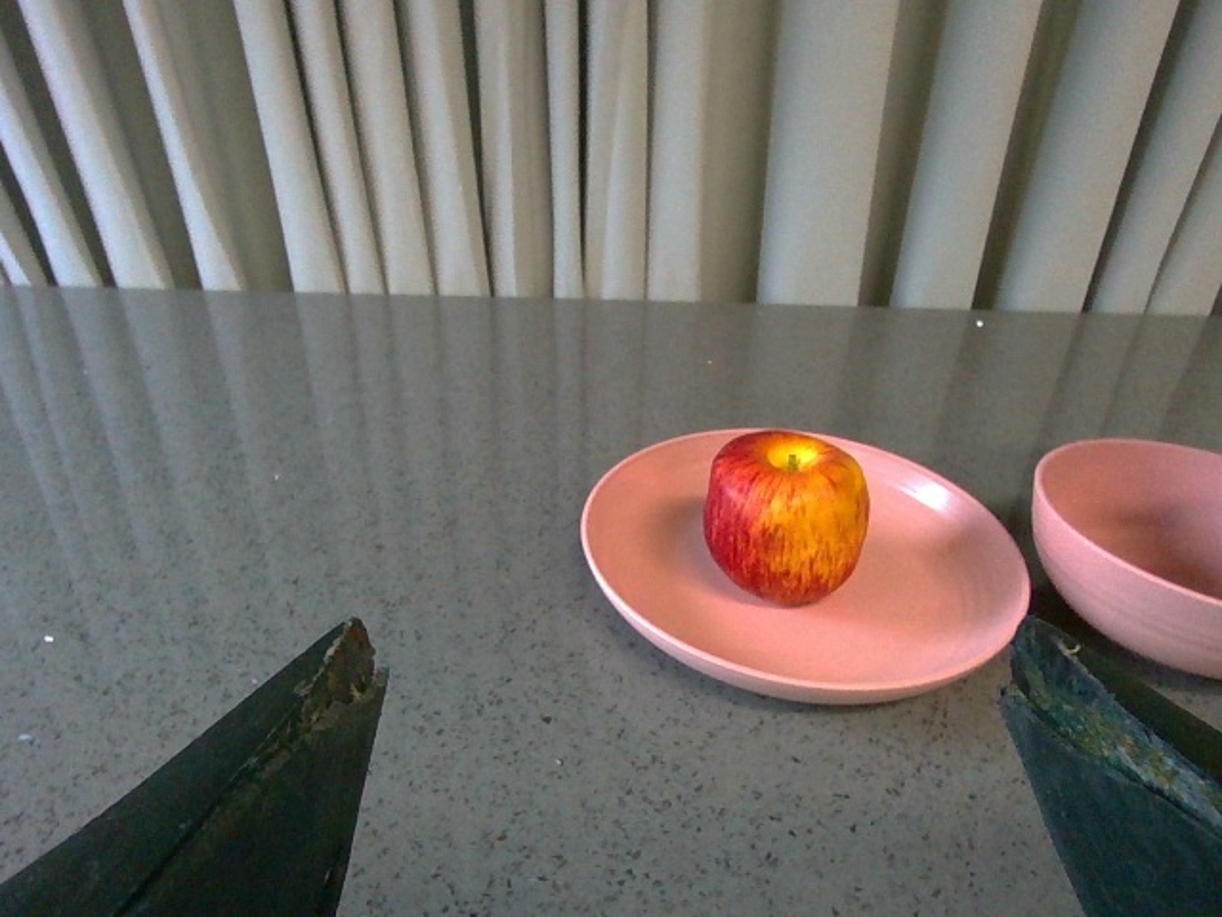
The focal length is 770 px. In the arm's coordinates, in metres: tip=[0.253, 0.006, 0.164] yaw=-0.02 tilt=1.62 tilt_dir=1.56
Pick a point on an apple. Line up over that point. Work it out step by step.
Apple: at (787, 505)
Where the gripper would land: below the picture
Error right in the picture ≈ 0.062 m
Error up in the picture ≈ 0.176 m
Picture right, in the arm's axes = (cos(yaw), sin(yaw)) = (cos(-0.02), sin(-0.02)) = (1.000, -0.020)
Picture up, in the arm's axes = (-sin(yaw), cos(yaw)) = (0.020, 1.000)
Move = error right · picture right + error up · picture up = 0.062 · (1.000, -0.020) + 0.176 · (0.020, 1.000) = (0.066, 0.175) m
Target = tip + move = (0.253, 0.006) + (0.066, 0.175) = (0.319, 0.181) m
Length of the move = √(0.066² + 0.175²) = 0.187 m
Already lined up (within 0.02 m)? 0.187 ≥ 0.02, so no
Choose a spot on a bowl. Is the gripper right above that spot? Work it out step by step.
Bowl: at (1127, 511)
Where the gripper would land: below the picture
Error right in the picture ≈ 0.246 m
Error up in the picture ≈ 0.237 m
Picture right, in the arm's axes = (cos(yaw), sin(yaw)) = (cos(-0.02), sin(-0.02)) = (1.000, -0.020)
Picture up, in the arm's axes = (-sin(yaw), cos(yaw)) = (0.020, 1.000)
Move = error right · picture right + error up · picture up = 0.246 · (1.000, -0.020) + 0.237 · (0.020, 1.000) = (0.251, 0.232) m
Target = tip + move = (0.253, 0.006) + (0.251, 0.232) = (0.504, 0.238) m
Length of the move = √(0.251² + 0.232²) = 0.342 m
Lined up (within 0.02 m)? 0.342 ≥ 0.02, so no
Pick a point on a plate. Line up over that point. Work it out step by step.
Plate: at (930, 602)
Where the gripper would land: below the picture
Error right in the picture ≈ 0.134 m
Error up in the picture ≈ 0.186 m
Picture right, in the arm's axes = (cos(yaw), sin(yaw)) = (cos(-0.02), sin(-0.02)) = (1.000, -0.020)
Picture up, in the arm's axes = (-sin(yaw), cos(yaw)) = (0.020, 1.000)
Move = error right · picture right + error up · picture up = 0.134 · (1.000, -0.020) + 0.186 · (0.020, 1.000) = (0.138, 0.183) m
Target = tip + move = (0.253, 0.006) + (0.138, 0.183) = (0.391, 0.189) m
Length of the move = √(0.138² + 0.183²) = 0.229 m
Already lined up (within 0.02 m)? 0.229 ≥ 0.02, so no
